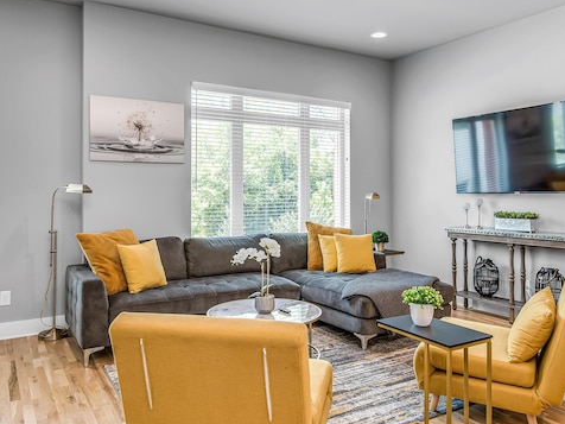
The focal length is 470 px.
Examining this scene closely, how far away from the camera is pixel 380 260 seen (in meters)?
4.94

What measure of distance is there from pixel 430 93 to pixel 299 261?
8.49 ft

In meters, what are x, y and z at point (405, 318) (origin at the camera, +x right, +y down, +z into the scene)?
(0.64, 0.55, 2.43)

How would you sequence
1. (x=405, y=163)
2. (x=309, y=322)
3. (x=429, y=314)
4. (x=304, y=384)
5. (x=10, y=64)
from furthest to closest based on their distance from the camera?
(x=405, y=163)
(x=10, y=64)
(x=309, y=322)
(x=429, y=314)
(x=304, y=384)

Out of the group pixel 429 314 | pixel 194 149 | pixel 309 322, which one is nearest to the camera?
pixel 429 314

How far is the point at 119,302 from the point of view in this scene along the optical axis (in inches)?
137

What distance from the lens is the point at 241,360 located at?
1639 mm

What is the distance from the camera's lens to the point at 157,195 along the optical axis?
14.9 feet

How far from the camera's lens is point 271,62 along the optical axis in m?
5.19

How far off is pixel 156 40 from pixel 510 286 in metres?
4.10

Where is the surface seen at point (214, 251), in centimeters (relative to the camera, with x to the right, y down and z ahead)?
(-66, 38, 453)

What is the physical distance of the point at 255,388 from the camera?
1669mm

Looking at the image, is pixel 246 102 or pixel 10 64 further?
pixel 246 102

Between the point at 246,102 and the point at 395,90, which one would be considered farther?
the point at 395,90

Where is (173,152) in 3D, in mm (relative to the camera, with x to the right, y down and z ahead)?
(-1060, -580, 4595)

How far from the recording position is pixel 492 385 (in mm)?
2417

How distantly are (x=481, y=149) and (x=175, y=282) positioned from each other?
11.0 ft

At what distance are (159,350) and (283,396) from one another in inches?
18.6

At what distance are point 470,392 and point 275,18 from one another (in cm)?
370

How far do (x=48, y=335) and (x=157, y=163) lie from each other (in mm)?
1784

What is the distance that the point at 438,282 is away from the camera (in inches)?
163

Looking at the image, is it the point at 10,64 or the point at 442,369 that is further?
the point at 10,64

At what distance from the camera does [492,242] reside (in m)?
4.87
